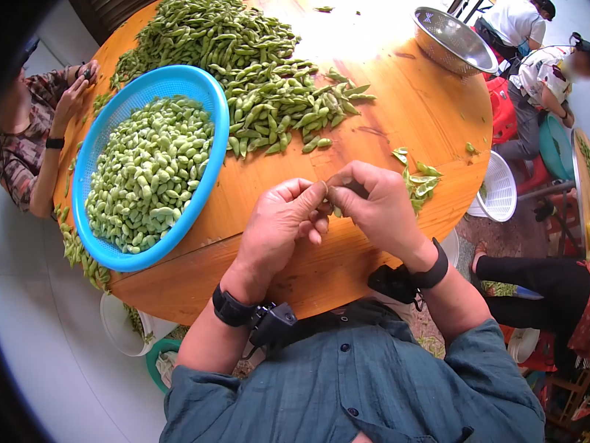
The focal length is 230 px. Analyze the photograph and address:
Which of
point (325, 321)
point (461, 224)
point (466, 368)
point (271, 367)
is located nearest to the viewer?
point (466, 368)

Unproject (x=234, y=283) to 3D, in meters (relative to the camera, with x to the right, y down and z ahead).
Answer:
(-0.064, 0.064, 0.227)

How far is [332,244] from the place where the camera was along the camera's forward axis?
0.986ft

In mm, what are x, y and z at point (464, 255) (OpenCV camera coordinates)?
(973, 204, 1037)

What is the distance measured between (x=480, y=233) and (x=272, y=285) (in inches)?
55.10

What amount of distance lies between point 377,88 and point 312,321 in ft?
1.370

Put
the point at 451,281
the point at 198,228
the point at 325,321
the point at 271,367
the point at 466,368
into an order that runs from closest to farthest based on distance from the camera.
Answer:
the point at 466,368 → the point at 451,281 → the point at 271,367 → the point at 198,228 → the point at 325,321

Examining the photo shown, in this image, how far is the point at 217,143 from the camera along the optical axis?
222 mm

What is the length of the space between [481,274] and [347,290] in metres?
1.175

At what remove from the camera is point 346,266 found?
0.983 ft

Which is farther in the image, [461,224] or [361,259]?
[461,224]

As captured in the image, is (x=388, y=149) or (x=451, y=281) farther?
(x=388, y=149)

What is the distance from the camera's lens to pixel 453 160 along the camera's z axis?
312 millimetres

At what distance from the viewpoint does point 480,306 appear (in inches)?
8.36

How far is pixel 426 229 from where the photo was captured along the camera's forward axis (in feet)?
0.985

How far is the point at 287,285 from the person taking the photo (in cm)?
29.4

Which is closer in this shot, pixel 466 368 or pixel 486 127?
pixel 466 368

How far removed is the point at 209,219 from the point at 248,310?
141 mm

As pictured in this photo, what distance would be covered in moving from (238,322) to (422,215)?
29.1 cm

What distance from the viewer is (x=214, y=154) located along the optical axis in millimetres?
221

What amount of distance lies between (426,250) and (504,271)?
1186 millimetres

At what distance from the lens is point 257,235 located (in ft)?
0.742

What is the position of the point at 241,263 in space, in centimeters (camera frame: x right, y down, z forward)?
(-5.5, 4.3, 22.7)
